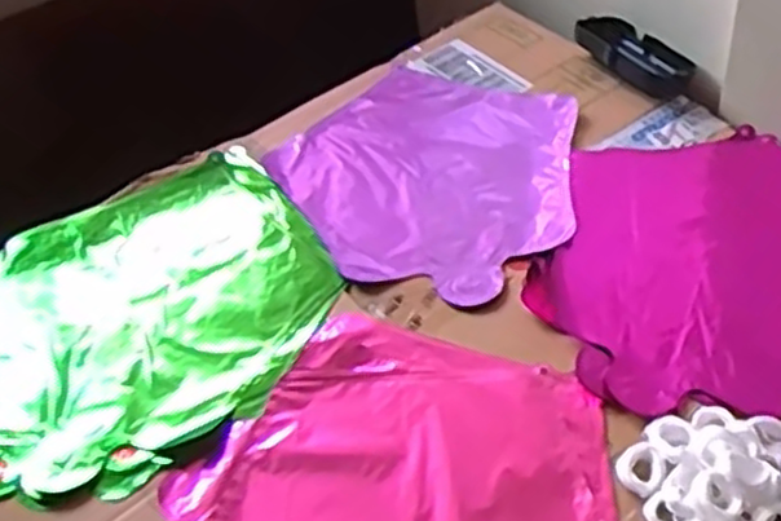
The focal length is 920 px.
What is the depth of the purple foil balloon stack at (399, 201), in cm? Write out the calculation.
Endpoints: (261, 161), (569, 161)
Real span ≈ 23.0 cm
Span in pixels = 569 − 261 = 308 px
Distance from the camera = focal length × real span ÷ span in pixels = 920 × 23.0 ÷ 308 = 68.7 cm
